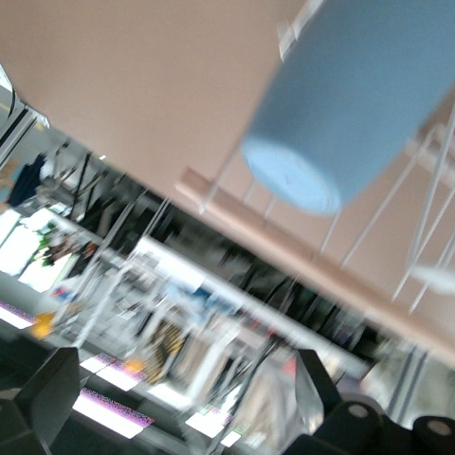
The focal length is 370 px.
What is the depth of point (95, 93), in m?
0.571
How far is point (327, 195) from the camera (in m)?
0.152
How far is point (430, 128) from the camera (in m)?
0.302
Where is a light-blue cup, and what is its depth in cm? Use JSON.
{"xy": [368, 94], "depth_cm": 14.2}
